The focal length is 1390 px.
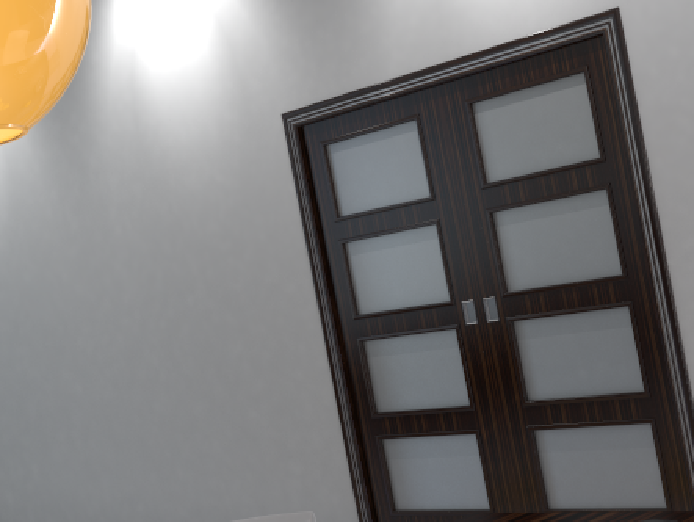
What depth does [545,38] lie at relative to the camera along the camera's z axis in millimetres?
5458

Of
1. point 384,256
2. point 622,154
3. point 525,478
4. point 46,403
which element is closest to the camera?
point 622,154

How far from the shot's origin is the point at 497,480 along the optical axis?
590 centimetres

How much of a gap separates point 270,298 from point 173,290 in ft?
2.30

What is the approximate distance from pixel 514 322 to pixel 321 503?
1446mm

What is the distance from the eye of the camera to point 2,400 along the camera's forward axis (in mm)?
8283

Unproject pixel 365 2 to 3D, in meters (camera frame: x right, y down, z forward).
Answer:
(0.07, -1.10, 6.02)

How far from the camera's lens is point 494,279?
228 inches

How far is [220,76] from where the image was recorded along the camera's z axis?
6.67 metres

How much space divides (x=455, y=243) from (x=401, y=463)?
106 centimetres

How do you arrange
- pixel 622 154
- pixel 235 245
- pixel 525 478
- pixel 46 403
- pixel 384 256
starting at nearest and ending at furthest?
pixel 622 154 → pixel 525 478 → pixel 384 256 → pixel 235 245 → pixel 46 403

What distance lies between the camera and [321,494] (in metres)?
6.57

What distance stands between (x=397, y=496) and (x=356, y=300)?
90 cm

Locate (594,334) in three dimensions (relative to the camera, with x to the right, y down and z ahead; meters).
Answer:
(0.95, 0.29, 5.53)

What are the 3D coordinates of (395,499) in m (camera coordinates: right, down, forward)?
(0.22, 1.08, 6.32)

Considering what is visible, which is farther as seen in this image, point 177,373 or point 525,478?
point 177,373

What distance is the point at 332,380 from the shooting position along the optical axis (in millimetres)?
6414

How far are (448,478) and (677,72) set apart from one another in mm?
2014

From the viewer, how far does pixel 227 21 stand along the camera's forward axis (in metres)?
6.59

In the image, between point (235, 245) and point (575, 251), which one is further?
point (235, 245)

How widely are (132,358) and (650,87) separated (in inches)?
131

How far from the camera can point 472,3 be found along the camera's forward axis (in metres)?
5.67

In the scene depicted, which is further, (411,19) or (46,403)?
(46,403)
